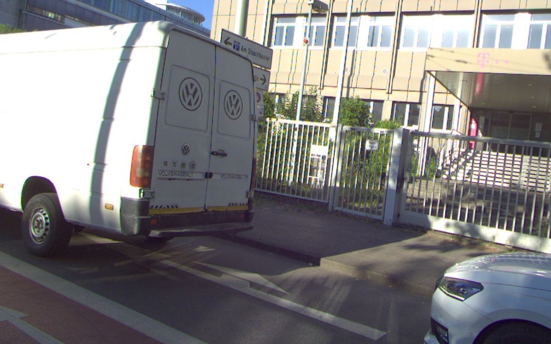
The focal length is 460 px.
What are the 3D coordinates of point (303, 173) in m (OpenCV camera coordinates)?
(0.80, 0.05, 12.86)

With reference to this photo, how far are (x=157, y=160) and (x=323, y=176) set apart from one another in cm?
666

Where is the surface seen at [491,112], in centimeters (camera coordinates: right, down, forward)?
(1205, -319, 2435)

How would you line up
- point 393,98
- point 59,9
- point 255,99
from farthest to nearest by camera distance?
point 59,9 → point 393,98 → point 255,99

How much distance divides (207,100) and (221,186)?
3.28 ft

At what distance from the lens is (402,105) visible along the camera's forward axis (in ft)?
95.9

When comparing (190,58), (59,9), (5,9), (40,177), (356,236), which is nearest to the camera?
(190,58)

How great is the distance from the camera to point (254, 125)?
5.96m

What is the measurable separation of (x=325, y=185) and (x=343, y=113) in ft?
48.7

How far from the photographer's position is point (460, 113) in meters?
25.1

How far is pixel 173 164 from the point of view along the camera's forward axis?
4857 millimetres

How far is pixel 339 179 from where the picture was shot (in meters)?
10.4

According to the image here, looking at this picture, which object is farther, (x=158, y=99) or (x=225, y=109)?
(x=225, y=109)

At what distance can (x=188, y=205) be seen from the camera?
5.09 metres

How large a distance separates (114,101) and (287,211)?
19.5 feet

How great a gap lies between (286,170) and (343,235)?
4.03 meters

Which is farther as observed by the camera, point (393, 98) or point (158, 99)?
point (393, 98)

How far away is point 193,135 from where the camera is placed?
5.06 meters

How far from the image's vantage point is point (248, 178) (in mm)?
5904

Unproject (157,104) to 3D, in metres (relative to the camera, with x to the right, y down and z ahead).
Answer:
(-1.15, -0.64, 4.65)

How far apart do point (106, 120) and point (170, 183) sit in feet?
2.95

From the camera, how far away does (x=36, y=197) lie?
231 inches

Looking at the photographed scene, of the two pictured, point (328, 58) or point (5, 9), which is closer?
point (328, 58)
